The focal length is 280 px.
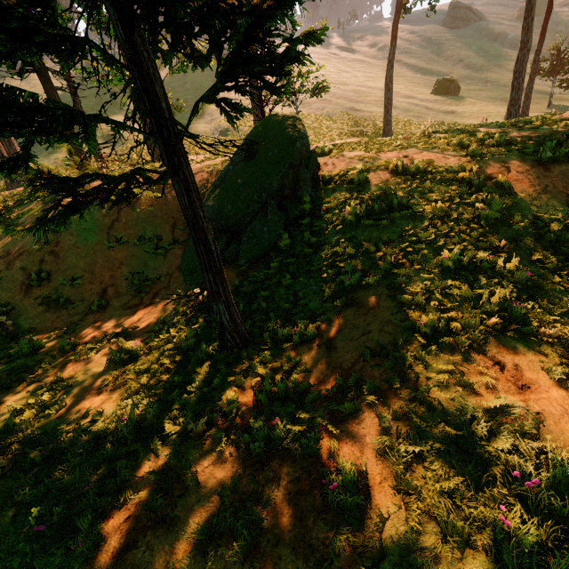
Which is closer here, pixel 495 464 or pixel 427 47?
pixel 495 464

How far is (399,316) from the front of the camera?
18.4 feet

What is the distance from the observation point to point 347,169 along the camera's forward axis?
10.2m

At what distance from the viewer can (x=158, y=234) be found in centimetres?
1102

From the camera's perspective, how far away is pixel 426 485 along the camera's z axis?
3.04m

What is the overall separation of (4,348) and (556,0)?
130m

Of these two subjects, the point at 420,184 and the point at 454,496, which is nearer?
the point at 454,496

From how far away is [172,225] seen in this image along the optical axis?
1108cm

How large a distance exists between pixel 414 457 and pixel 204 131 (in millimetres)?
38945

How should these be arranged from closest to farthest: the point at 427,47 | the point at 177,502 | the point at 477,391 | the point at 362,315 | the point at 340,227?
1. the point at 177,502
2. the point at 477,391
3. the point at 362,315
4. the point at 340,227
5. the point at 427,47

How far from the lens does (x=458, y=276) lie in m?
5.98

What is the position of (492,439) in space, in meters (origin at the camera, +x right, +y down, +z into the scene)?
(2.43, 1.81, 3.31)

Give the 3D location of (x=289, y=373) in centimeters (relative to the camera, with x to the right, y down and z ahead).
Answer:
(9, 167, 532)

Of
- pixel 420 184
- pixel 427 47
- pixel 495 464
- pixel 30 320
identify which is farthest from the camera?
pixel 427 47

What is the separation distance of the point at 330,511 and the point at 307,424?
1107mm

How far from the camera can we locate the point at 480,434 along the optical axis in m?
3.34

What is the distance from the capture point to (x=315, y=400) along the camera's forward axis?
456cm

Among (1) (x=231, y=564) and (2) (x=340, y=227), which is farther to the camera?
(2) (x=340, y=227)

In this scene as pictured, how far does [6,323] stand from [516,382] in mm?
13099

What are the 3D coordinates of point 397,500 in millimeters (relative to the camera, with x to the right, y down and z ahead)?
(1205, 2302, 3025)

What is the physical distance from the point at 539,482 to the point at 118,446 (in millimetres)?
5345

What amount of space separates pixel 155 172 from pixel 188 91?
5284 centimetres

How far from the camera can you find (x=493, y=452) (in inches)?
123
